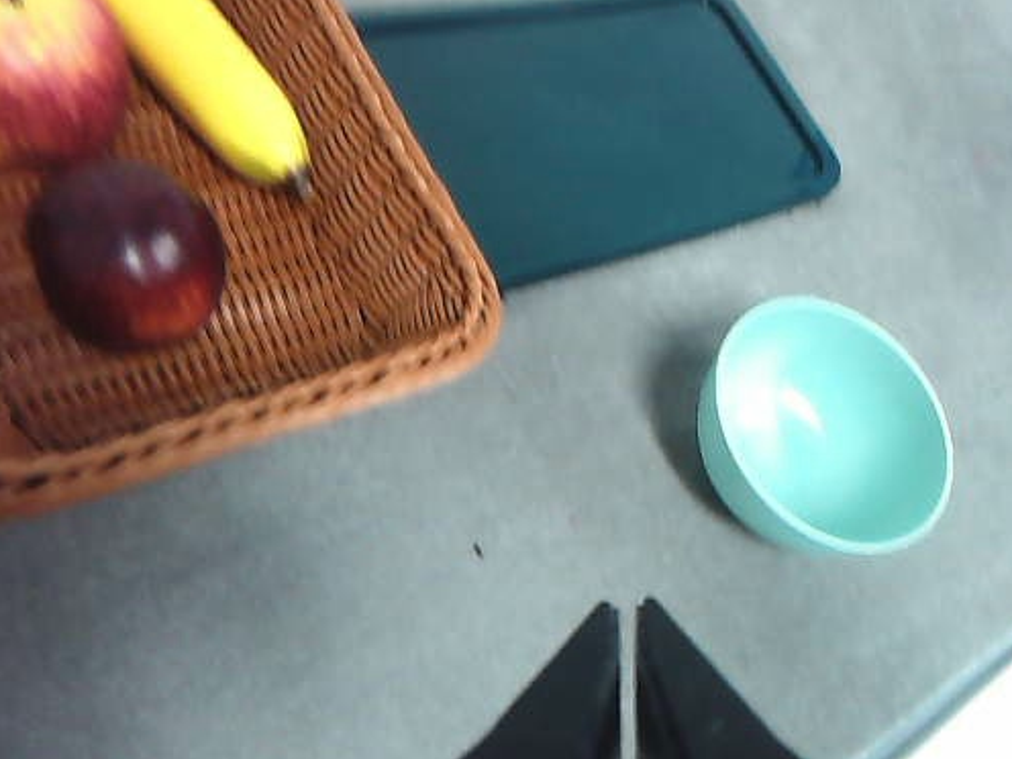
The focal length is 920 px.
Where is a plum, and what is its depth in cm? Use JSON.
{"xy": [131, 254], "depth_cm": 29.9}
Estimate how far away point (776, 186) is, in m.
0.53
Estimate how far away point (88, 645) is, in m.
0.31
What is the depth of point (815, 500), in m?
0.45
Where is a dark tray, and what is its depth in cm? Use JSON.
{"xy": [596, 119], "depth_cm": 50.0}
